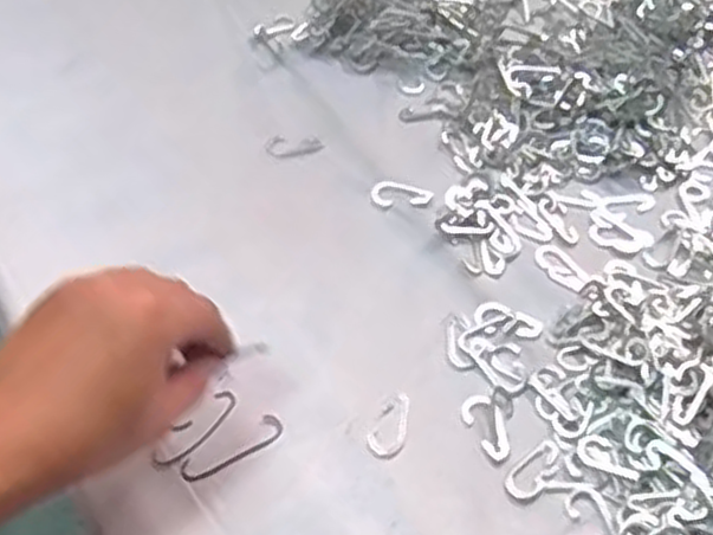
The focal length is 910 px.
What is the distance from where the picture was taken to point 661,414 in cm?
45.6

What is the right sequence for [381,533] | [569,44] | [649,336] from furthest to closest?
1. [569,44]
2. [649,336]
3. [381,533]

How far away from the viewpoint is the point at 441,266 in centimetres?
52.7

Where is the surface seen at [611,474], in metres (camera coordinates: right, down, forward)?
(0.126, 0.102, 0.443)

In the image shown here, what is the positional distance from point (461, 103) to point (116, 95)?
0.766 ft

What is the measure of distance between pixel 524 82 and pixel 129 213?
0.912 feet

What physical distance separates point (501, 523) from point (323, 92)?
326 millimetres

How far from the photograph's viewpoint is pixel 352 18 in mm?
649

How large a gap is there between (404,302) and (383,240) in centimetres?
4.7

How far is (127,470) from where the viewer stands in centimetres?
43.6

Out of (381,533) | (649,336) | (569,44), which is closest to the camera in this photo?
(381,533)

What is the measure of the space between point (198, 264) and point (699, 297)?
28.8cm

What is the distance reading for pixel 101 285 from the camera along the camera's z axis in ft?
1.18

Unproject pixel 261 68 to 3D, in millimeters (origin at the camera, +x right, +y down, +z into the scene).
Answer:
(-67, -141, 643)

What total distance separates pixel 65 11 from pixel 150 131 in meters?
0.16

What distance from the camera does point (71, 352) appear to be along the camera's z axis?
1.125ft

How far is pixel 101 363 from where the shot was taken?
343 mm

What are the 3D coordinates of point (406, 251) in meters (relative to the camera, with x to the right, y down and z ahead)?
(0.029, -0.009, 0.535)

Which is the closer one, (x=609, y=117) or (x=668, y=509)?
(x=668, y=509)

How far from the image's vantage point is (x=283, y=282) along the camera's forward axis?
1.707ft

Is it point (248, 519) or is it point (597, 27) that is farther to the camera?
point (597, 27)

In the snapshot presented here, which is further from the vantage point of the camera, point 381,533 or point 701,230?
point 701,230

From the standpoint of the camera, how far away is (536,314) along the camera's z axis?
50.4 centimetres
